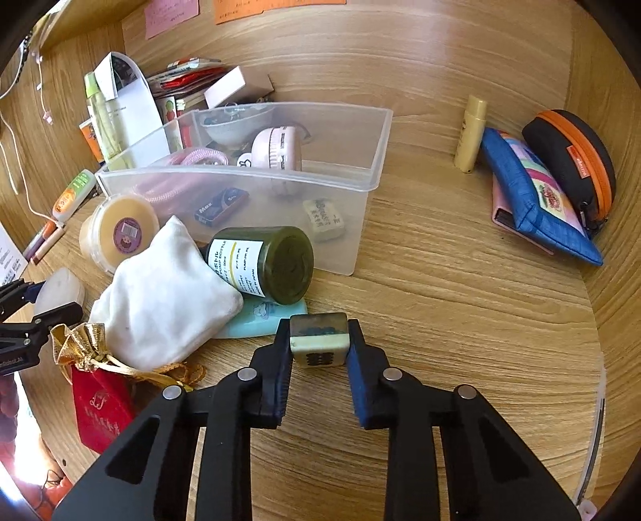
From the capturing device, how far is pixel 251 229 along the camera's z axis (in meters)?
0.132

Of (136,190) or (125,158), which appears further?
(125,158)

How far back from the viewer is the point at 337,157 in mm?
257

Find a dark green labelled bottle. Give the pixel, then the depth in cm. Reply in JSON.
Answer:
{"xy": [264, 273], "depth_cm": 11.3}

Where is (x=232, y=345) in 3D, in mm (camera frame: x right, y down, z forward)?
(-49, 46, 134)

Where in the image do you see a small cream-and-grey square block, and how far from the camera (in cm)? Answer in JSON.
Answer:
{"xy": [318, 341], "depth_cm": 10.0}

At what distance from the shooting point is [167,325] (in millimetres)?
109

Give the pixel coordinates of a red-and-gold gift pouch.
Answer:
[100,400]

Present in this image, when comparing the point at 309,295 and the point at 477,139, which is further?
the point at 477,139

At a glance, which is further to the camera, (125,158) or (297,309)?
(125,158)

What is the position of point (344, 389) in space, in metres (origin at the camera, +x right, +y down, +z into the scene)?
(0.015, 0.064, 0.117)

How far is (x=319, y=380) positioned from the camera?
0.121 m

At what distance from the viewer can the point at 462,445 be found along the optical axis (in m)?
0.045

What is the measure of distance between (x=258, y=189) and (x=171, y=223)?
0.080m

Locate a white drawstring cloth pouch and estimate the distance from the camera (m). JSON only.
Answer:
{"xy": [160, 296], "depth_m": 0.111}

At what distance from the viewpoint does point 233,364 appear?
12.7cm

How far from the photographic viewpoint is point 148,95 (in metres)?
0.214

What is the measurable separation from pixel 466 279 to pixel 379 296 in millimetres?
71

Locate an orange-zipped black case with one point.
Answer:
(573, 160)

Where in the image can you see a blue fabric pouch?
[537,209]

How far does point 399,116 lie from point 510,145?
0.159 meters

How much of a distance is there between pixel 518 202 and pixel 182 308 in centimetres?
24.2

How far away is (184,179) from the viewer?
0.136 meters
